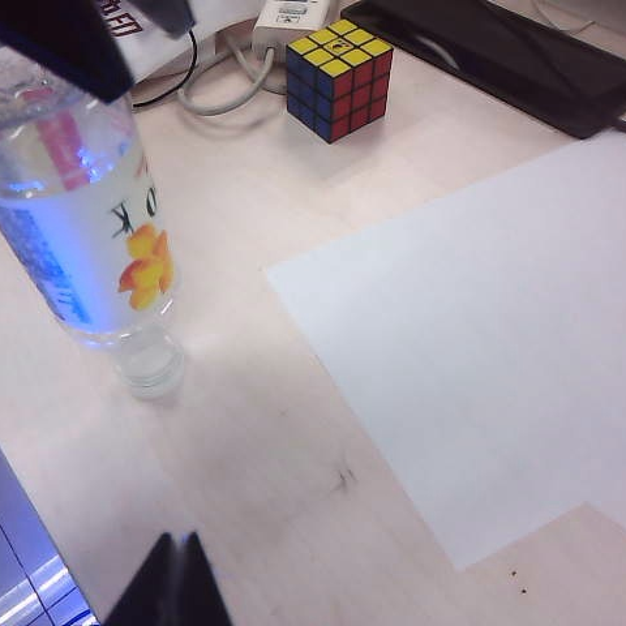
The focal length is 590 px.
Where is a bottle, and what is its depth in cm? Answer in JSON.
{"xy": [50, 157], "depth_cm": 18.3}
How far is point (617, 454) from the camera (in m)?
0.31
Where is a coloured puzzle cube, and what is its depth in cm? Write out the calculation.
Location: (337, 65)
Endpoints: (287, 80), (387, 80)
Size in the image = 387 - 287 = 100 px
Real size ≈ 7.7 cm
Depth = focal length × real size / size in the image = 590 × 7.7 / 100 = 45.4 cm
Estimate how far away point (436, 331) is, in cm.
36.0
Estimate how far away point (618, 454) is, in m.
0.31
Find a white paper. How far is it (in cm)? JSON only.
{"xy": [474, 325], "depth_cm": 36.0}
